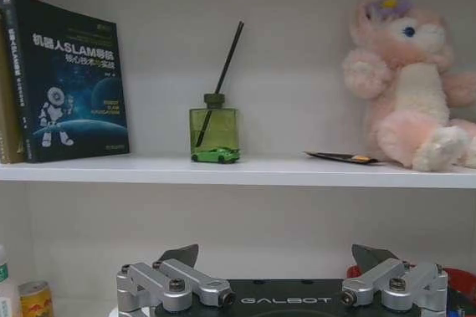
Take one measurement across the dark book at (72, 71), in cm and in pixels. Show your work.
Real span ≈ 19.2 cm
Opposite edges: (12, 78), (120, 66)
Span in pixels = √((120 − 12)² + (78 − 66)²) = 109 px
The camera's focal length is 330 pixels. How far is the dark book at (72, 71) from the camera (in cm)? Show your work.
Depth = focal length × real span ÷ span in pixels = 330 × 19.2 ÷ 109 = 58.1 cm
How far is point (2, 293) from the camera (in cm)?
53.7
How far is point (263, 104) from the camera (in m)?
0.647
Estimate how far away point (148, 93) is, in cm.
66.3
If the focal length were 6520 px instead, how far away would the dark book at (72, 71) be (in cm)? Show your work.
Depth = focal length × real span ÷ span in pixels = 6520 × 19.2 ÷ 109 = 1148.5 cm
